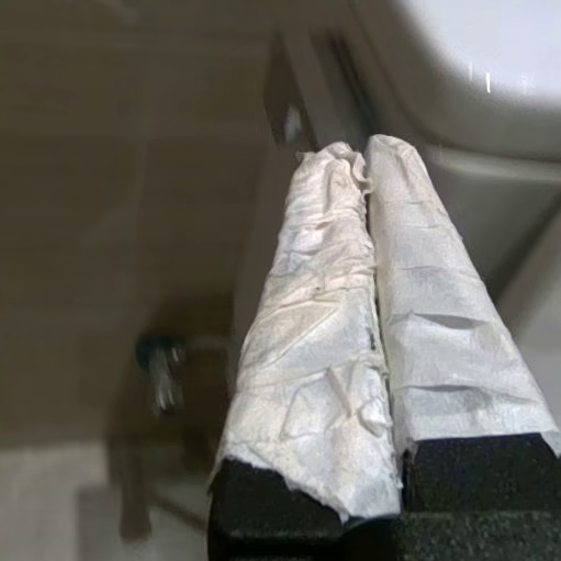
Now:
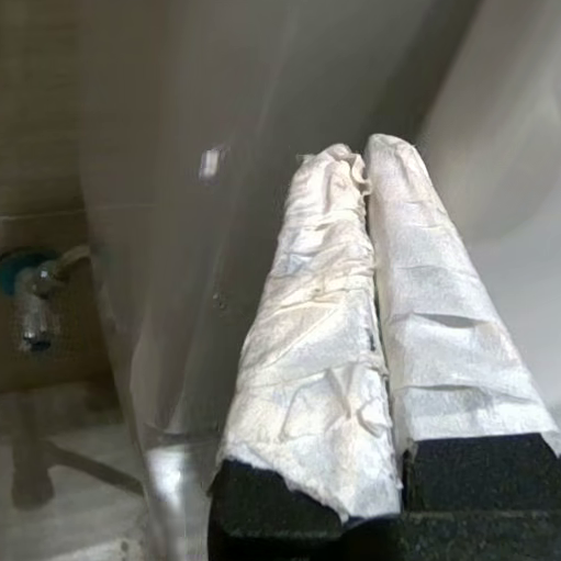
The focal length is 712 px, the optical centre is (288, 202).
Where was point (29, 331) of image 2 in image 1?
[161, 401]
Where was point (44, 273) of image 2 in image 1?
[175, 357]
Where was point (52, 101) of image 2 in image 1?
[202, 234]
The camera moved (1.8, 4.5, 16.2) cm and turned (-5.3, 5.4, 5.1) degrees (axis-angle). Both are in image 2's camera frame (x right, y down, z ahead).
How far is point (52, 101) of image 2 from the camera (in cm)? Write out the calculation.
In image 1: (202, 234)
Lens distortion: small
With the camera's turn undone = (202, 234) rotated by (5.3, -5.4, -5.1) degrees = (133, 179)
Shift in x = 133 - 52 = 81 px
Pixels from centre = 133 - 288 = -155 px
Depth = (focal length * move right - pixels from centre * move ahead) / shift = (712 * 1.8 - (-155) * 16.2) / 81 = (1281.6 - (-2511)) / 81 = 3792.6 / 81 = 46.8 cm
